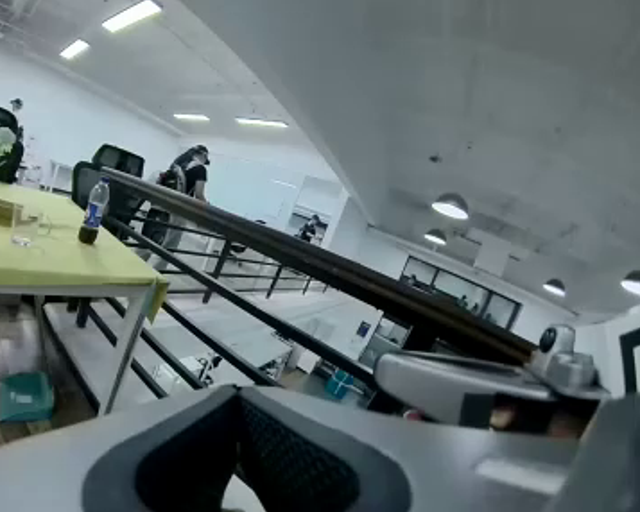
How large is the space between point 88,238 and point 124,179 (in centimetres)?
48.7

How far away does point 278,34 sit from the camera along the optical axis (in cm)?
168.8

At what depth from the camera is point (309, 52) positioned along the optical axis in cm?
199.4

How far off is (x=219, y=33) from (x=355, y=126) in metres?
2.148

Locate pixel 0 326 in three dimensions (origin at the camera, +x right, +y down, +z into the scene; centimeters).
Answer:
(-163.5, 40.3, 76.1)

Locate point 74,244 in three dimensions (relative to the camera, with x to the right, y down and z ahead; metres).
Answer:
(-0.724, -0.038, 0.591)

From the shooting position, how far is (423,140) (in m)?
3.910

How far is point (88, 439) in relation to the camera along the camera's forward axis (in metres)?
0.048

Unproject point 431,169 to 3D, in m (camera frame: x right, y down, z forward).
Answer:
(1.877, -1.403, 4.529)

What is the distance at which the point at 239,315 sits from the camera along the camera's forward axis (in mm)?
2598

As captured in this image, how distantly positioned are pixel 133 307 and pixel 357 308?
257.64 inches

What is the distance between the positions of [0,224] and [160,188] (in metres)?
0.590

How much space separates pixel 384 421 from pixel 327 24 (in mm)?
2620

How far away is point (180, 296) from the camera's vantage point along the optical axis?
7.156 ft

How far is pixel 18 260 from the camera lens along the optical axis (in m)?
0.351

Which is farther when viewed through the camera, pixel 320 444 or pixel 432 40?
pixel 432 40

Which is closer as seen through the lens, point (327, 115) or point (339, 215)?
point (327, 115)

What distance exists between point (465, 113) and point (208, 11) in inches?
118.80

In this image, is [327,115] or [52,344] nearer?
[52,344]

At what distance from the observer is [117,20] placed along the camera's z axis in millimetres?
2020

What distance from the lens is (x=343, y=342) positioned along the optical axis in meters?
6.788

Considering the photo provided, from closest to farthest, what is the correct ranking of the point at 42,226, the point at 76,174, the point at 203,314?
the point at 42,226 < the point at 76,174 < the point at 203,314

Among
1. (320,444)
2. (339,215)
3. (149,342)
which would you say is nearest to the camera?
(320,444)
